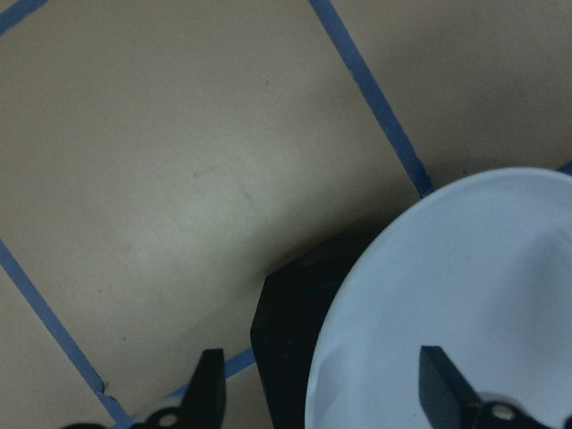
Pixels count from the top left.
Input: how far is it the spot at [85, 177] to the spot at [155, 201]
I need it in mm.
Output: 42
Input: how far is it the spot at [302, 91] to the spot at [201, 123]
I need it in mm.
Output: 58
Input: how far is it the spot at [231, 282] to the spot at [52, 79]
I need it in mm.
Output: 151
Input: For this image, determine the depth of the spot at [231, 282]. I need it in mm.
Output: 244
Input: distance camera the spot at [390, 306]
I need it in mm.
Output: 212
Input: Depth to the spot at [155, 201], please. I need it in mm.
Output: 238
